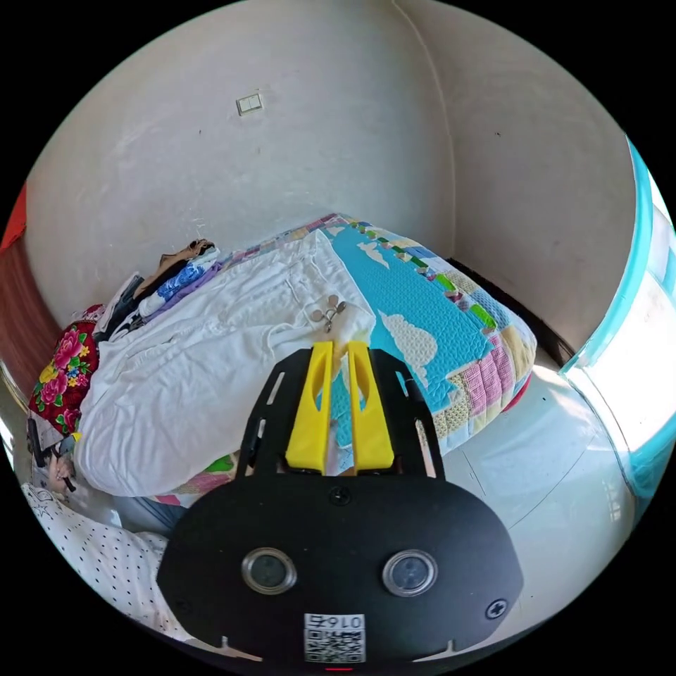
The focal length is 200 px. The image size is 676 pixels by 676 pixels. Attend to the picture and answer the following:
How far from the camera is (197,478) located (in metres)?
0.241

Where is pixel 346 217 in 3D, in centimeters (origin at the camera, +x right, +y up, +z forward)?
(3.1, 77.5, 105.2)

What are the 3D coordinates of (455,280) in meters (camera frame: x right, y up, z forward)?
(0.284, 0.164, 0.432)

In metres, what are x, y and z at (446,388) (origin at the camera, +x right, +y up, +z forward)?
(0.150, -0.059, 0.258)

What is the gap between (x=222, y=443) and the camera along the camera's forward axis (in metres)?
0.261

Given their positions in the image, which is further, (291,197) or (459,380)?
(291,197)

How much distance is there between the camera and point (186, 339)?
0.442 m

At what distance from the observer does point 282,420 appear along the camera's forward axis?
7.2cm

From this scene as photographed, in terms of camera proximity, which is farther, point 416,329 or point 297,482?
point 416,329

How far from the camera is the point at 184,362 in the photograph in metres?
0.371

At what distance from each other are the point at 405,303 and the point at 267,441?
372 millimetres

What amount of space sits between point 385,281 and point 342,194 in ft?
3.965

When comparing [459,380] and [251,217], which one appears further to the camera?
[251,217]

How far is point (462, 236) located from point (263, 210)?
1.992 metres

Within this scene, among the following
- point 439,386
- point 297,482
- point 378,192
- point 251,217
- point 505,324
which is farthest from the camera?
point 378,192

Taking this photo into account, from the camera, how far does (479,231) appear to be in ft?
4.931

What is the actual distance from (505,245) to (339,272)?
73.13 inches

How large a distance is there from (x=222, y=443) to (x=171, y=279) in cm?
93.4

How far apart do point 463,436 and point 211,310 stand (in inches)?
27.38

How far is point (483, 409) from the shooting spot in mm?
285

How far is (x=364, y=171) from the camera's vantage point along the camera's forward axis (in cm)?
112.4

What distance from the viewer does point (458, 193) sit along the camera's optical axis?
4.779ft

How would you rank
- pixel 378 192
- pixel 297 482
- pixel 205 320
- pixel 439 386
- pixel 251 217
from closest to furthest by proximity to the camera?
pixel 297 482
pixel 439 386
pixel 205 320
pixel 251 217
pixel 378 192
